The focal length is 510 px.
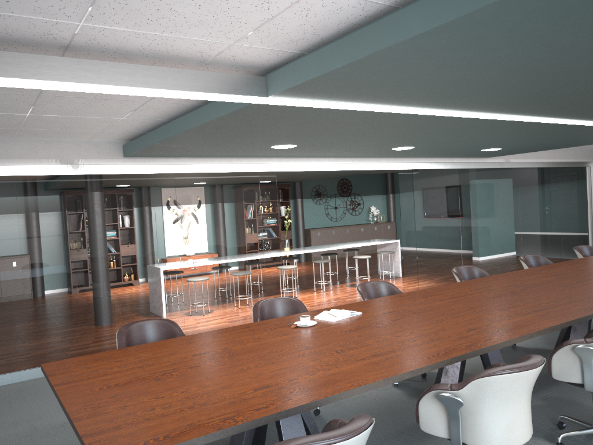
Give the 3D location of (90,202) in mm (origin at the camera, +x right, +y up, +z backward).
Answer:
(-2021, 196, -5041)

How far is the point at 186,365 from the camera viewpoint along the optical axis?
2.52 meters

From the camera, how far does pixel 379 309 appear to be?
11.7 feet

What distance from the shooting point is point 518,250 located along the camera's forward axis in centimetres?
882

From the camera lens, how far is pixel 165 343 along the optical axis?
296cm

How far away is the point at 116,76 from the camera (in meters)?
2.27

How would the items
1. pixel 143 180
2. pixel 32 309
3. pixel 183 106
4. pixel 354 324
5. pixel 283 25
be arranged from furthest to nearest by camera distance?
pixel 143 180 → pixel 32 309 → pixel 183 106 → pixel 354 324 → pixel 283 25

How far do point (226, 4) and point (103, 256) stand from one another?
384 cm

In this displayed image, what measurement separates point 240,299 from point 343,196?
8.59 meters

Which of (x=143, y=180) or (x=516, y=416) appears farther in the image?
(x=143, y=180)

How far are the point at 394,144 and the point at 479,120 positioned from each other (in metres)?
1.44

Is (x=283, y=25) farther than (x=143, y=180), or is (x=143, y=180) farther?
(x=143, y=180)

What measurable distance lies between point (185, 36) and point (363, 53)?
75 centimetres

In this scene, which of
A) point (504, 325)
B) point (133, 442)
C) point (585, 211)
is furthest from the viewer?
point (585, 211)

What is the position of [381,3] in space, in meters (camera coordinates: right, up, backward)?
(0.31, 0.81, -1.90)

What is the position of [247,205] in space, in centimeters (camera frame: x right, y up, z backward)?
(-57, 19, -598)

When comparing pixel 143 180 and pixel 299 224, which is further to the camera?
pixel 299 224

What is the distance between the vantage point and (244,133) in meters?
3.94

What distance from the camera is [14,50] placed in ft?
7.20

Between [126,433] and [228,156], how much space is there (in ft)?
13.5

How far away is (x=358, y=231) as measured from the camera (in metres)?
13.9

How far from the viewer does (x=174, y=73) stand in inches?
94.8

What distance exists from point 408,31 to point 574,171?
9.36m
